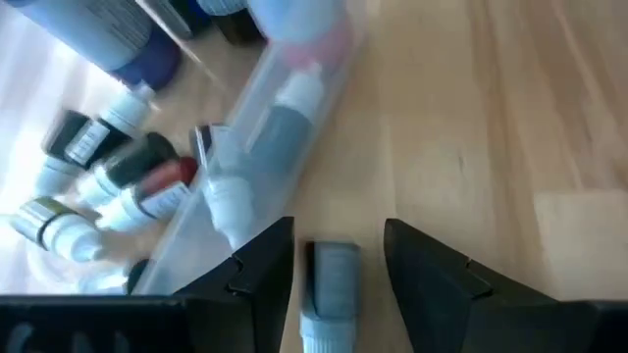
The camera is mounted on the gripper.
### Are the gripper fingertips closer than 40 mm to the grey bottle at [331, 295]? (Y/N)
Y.

